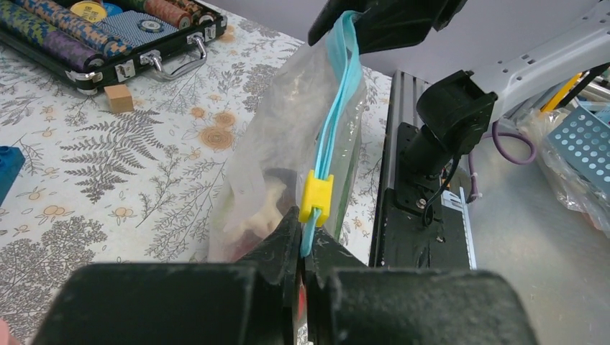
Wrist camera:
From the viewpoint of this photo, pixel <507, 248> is 43 cm away.
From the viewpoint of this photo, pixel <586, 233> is 51 cm away.
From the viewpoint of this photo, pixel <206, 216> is 34 cm away.
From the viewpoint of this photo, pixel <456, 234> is 42 cm away.
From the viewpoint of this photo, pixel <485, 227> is 45 cm away.
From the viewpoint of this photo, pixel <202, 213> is 34 cm away.
